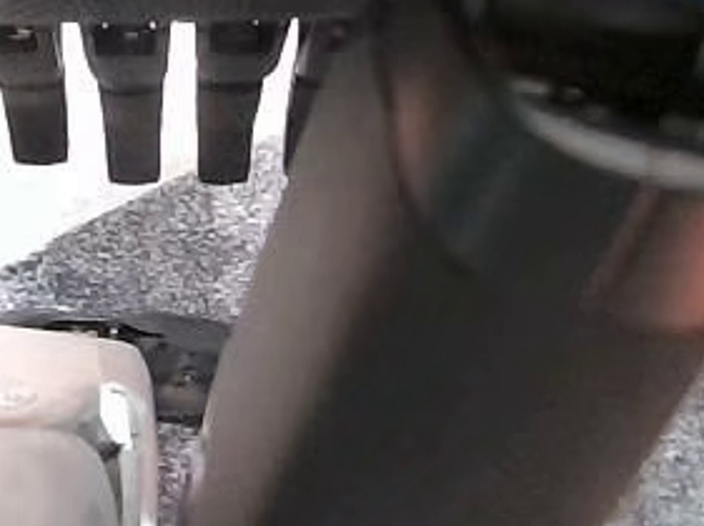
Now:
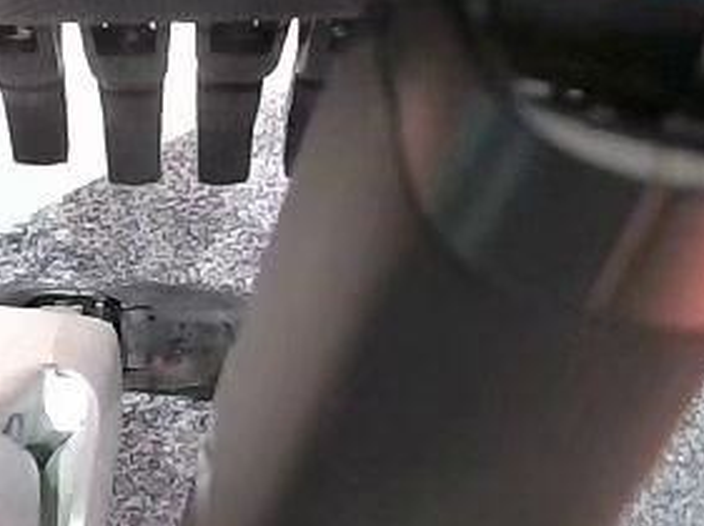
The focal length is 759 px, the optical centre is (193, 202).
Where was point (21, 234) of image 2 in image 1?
[36, 263]
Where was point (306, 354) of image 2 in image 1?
on the gripper
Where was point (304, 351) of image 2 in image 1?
on the gripper
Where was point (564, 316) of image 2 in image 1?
on the gripper
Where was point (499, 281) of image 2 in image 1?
on the gripper
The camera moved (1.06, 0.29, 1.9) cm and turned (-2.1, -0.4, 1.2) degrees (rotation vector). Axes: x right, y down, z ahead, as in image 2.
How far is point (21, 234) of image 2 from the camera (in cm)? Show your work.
In image 1: (36, 263)
Lens distortion: small
Without the rotation = (36, 263) rotated by (2.1, 0.4, -1.2) degrees = (43, 238)
Disparity in x = 43 − 21 = 22 px
Pixels from centre = 43 − 193 = -150 px
Depth = (focal length × move right − pixels from centre × move ahead) / disparity = (759 × 1.06 − (-150) × 1.9) / 22 = (804.54 − (-285)) / 22 = 1089.54 / 22 = 49.5 cm
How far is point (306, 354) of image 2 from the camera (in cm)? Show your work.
In image 1: it moves with the camera, so can't triangulate
Estimated depth ≈ 6.5 cm
